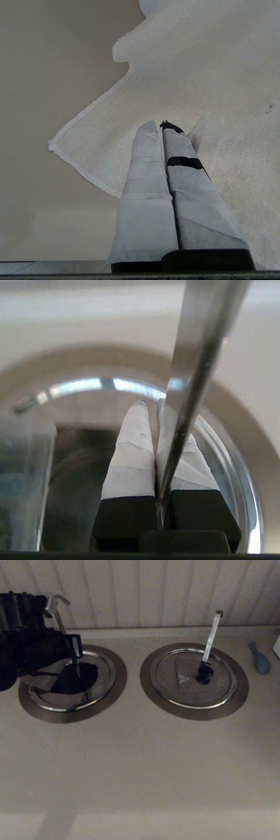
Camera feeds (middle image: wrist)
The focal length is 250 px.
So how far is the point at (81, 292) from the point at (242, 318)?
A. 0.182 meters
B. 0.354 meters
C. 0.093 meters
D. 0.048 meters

A

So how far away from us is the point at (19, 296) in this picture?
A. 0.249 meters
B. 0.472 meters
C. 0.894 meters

A

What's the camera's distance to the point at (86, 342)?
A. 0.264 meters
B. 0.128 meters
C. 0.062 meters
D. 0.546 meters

A

